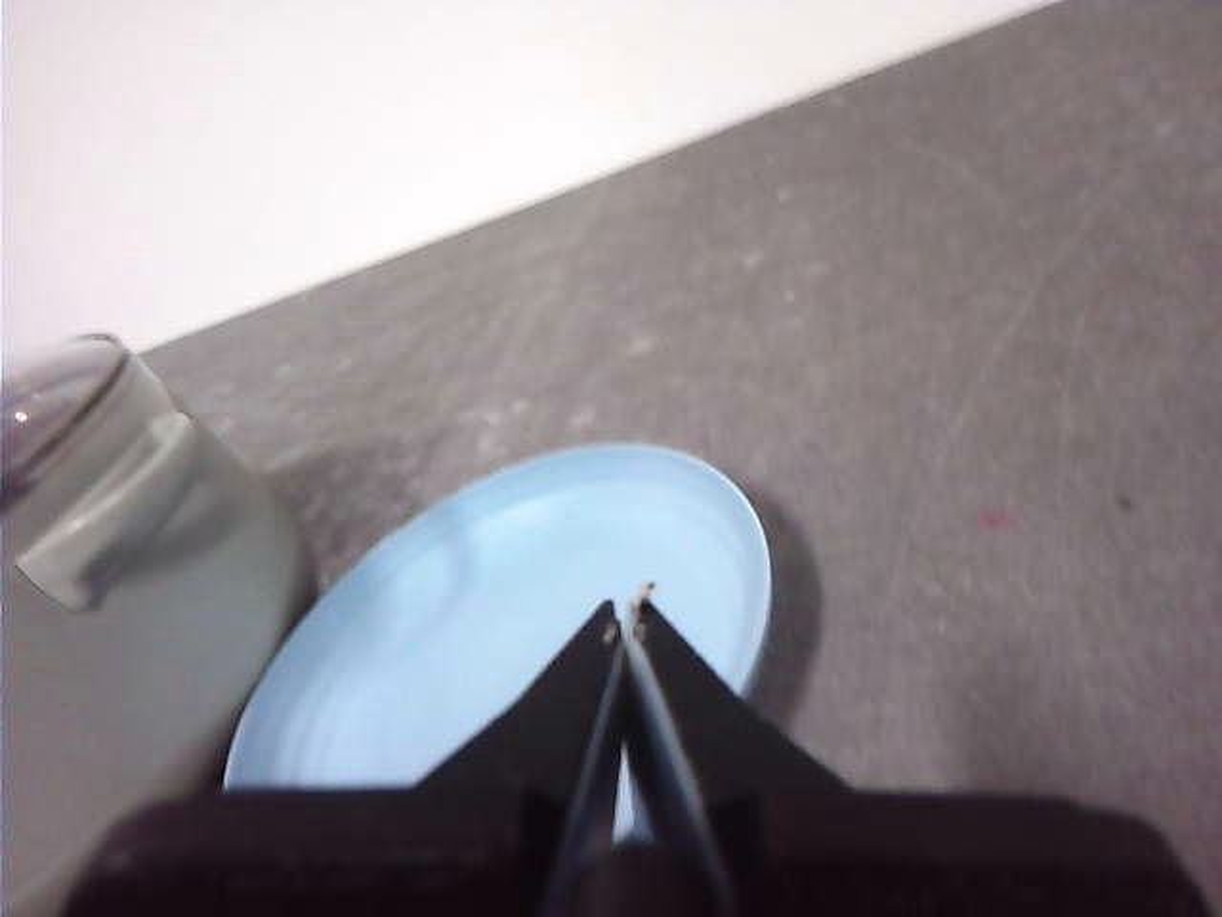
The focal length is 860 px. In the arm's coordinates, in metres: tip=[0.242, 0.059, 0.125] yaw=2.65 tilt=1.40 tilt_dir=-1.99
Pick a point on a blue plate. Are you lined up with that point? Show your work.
Blue plate: pixel (478, 612)
Where the gripper would land if it went straight down: below the picture
Error right in the picture: about -0.107 m
Error up in the picture: about 0.160 m
Picture right, in the arm's axes = (cos(yaw), sin(yaw)) = (cos(2.65), sin(2.65)) = (-0.882, 0.472)
Picture up, in the arm's axes = (-sin(yaw), cos(yaw)) = (-0.472, -0.882)
Move = error right * picture right + error up * picture up = -0.107 * (-0.882, 0.472) + 0.160 * (-0.472, -0.882) = (0.019, -0.192) m
New position = tip + move = (0.242, 0.059) + (0.019, -0.192) = (0.261, -0.133) m
Distance to move = sqrt(0.019^2 + (-0.192)^2) = 0.193 m
Lined up (within 0.02 m)? 0.193 >= 0.02, so no
